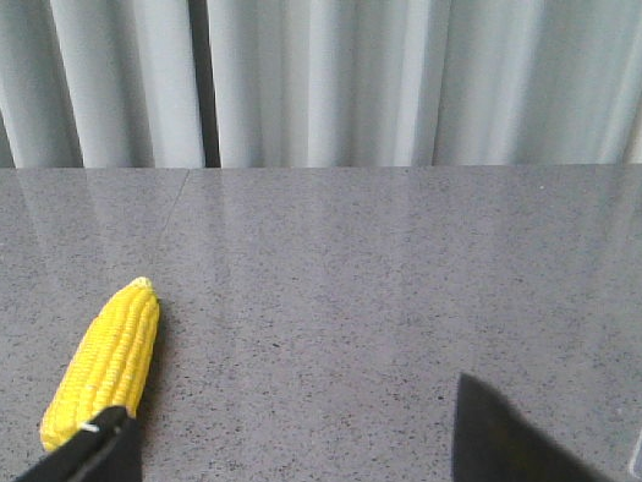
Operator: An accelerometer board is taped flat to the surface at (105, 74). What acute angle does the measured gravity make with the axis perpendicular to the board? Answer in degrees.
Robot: about 89°
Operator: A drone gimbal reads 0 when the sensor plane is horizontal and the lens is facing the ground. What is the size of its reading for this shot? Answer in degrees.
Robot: about 61°
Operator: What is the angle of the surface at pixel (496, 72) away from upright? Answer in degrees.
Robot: about 1°
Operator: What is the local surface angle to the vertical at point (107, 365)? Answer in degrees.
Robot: about 76°
